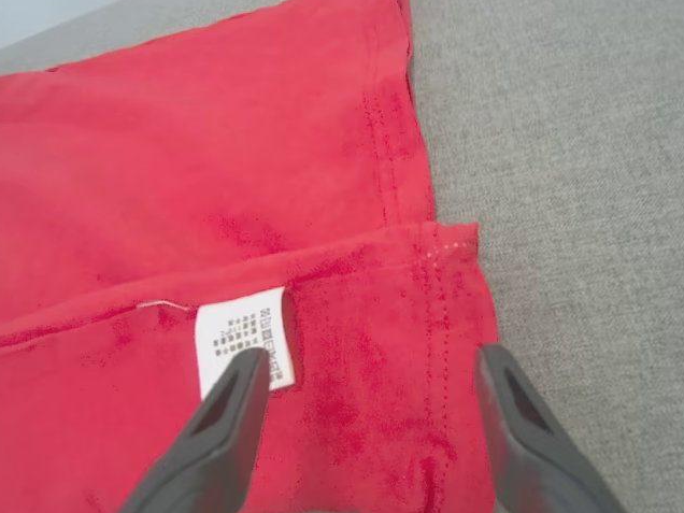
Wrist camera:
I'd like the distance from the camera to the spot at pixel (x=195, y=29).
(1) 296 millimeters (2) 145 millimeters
1
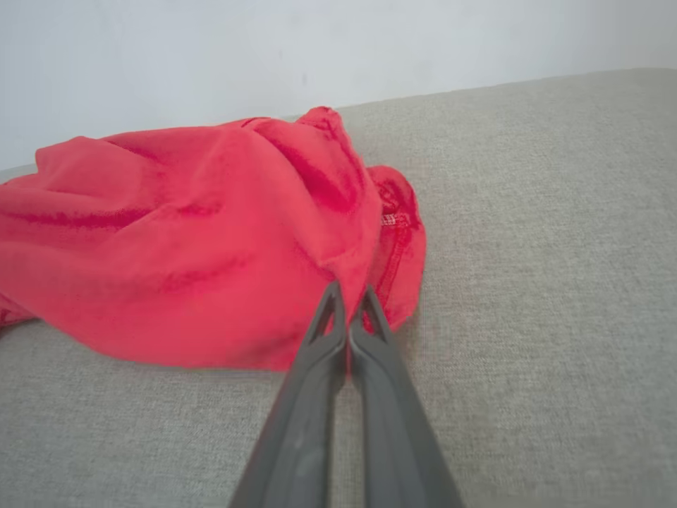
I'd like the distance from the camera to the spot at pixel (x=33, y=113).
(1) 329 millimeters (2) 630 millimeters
2
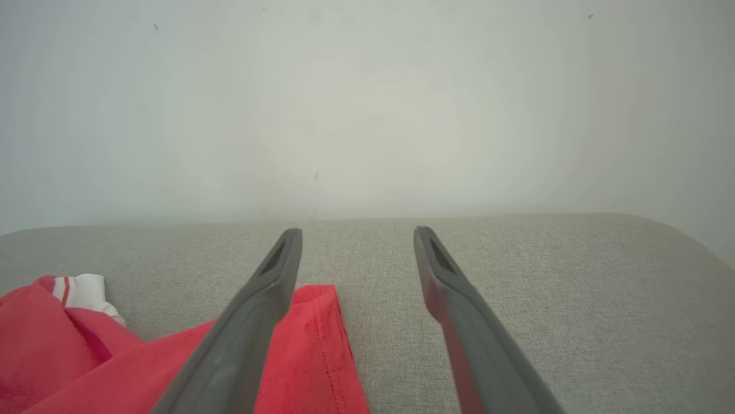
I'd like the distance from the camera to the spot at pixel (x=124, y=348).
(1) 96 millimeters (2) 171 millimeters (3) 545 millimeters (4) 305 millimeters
2
